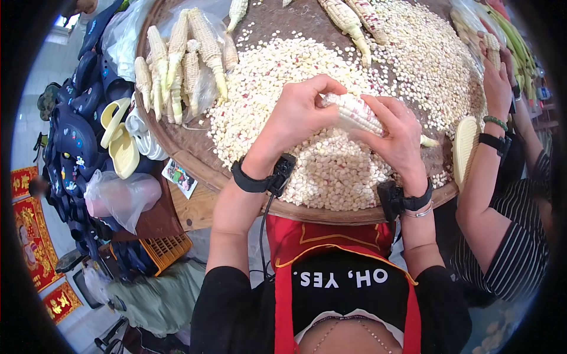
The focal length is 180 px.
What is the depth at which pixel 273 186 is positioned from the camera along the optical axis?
28.0cm

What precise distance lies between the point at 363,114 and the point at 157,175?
53.1 centimetres

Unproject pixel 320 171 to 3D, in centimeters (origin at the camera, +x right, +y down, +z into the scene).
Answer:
(5.9, -0.4, 31.7)

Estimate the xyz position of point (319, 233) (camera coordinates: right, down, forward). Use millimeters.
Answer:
(73, 137, 400)

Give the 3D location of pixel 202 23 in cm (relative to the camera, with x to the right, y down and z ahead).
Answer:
(-17.8, -31.5, 24.7)

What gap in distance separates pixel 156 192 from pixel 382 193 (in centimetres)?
54.0

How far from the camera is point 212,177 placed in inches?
13.19

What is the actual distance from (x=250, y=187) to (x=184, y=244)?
1.136 metres

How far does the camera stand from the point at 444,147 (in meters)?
0.289

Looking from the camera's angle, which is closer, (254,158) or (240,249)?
(254,158)

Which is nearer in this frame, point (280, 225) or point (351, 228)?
point (351, 228)

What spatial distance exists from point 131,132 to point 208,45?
290mm

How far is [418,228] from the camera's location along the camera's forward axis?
0.805 feet

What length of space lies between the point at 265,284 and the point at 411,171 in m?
0.272

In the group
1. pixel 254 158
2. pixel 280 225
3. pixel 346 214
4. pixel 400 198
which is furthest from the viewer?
pixel 280 225

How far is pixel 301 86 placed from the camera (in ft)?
0.592

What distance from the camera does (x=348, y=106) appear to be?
212mm

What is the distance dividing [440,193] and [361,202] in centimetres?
19.2

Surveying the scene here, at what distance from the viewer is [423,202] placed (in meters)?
0.227

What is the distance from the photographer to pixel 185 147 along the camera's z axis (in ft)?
1.183

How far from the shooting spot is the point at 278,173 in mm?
269

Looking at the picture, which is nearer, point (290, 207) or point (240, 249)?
point (240, 249)

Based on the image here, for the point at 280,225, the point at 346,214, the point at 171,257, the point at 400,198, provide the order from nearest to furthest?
1. the point at 400,198
2. the point at 346,214
3. the point at 280,225
4. the point at 171,257
